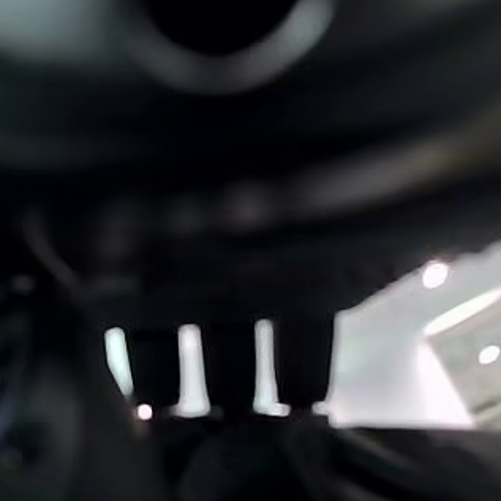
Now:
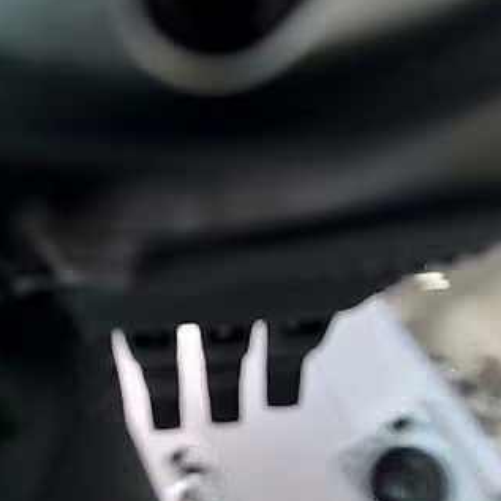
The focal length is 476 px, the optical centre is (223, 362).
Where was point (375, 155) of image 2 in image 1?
on the gripper
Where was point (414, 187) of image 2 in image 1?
on the gripper
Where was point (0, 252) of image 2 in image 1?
on the gripper
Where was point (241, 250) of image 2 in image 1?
on the gripper
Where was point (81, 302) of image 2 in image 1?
on the gripper
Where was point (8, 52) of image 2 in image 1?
on the gripper
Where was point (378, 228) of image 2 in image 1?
on the gripper
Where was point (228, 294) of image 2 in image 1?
on the gripper
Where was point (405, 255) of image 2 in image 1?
on the gripper
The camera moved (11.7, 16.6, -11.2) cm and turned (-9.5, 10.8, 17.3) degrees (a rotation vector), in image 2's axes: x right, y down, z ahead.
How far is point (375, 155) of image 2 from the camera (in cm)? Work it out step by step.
Same point in image 1: it moves with the camera, so can't triangulate
Depth by eye: about 5.8 cm
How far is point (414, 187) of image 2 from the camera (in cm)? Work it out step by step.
Same point in image 1: it moves with the camera, so can't triangulate
Depth by eye: about 6.3 cm
